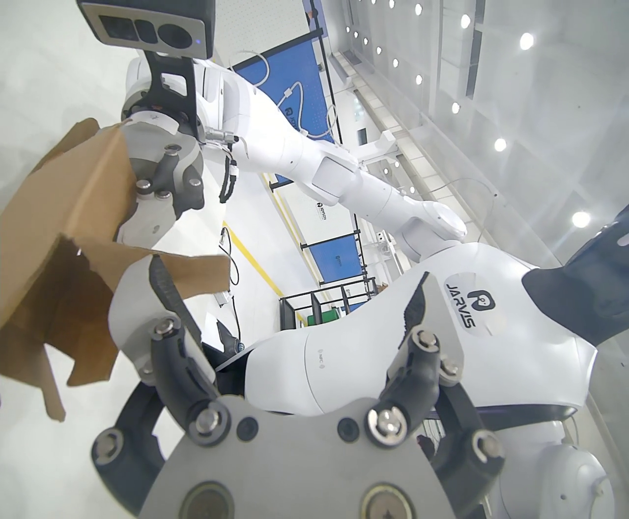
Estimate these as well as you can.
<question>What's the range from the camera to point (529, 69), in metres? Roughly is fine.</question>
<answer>2.53 metres</answer>
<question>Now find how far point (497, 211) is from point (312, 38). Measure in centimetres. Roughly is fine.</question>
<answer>375 centimetres</answer>
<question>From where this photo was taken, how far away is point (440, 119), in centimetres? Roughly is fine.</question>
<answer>429 centimetres</answer>
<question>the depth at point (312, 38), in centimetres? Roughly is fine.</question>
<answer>209 centimetres</answer>
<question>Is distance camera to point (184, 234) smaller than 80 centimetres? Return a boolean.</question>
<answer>true</answer>
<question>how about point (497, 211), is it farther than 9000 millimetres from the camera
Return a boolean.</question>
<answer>false</answer>
